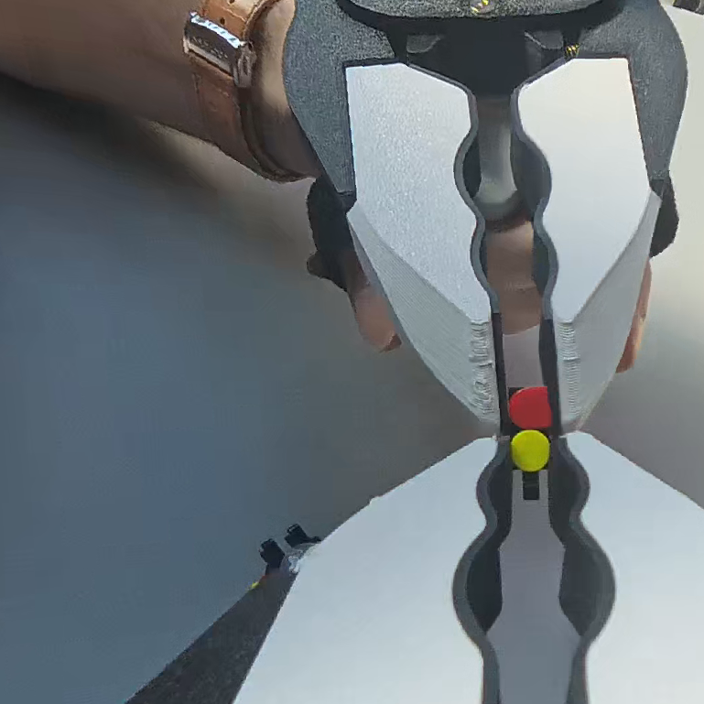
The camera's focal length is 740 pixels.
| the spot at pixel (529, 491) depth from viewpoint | 14 cm |
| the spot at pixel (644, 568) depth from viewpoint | 8 cm |
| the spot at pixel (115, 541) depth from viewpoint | 21 cm |
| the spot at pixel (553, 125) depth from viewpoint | 17 cm |
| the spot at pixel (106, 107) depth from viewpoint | 38 cm |
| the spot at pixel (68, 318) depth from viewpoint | 28 cm |
